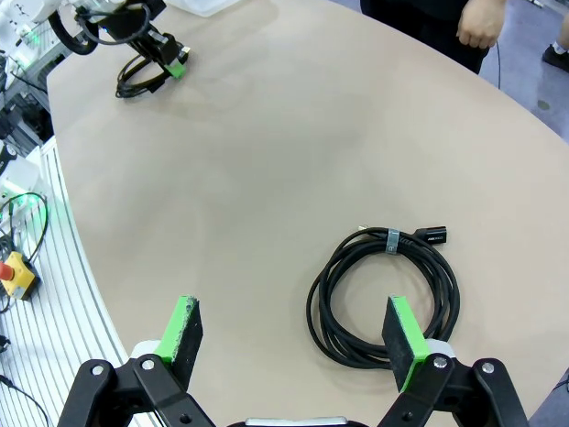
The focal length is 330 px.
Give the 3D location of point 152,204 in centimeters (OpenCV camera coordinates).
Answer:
(-17.2, -1.2, 41.0)

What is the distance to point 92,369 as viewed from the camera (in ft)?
0.262

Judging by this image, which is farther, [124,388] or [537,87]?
[537,87]

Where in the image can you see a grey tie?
(391, 240)

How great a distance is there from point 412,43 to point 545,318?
43.4cm

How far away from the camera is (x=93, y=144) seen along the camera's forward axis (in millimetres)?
505

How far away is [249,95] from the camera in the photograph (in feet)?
1.523

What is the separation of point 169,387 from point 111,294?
1.131 feet

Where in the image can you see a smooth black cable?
[320,308]

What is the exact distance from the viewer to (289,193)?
375 mm

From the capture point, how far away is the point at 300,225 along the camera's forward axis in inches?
13.93

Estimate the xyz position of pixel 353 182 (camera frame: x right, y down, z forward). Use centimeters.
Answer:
(7.7, -3.4, 36.4)

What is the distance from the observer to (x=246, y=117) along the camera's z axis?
444 millimetres

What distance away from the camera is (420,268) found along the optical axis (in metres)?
0.303

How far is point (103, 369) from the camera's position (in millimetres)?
81

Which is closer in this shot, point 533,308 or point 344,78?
point 533,308

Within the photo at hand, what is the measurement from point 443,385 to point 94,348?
23.44 inches

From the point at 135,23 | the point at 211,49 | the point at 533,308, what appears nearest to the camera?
the point at 533,308

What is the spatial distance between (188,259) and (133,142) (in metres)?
0.238
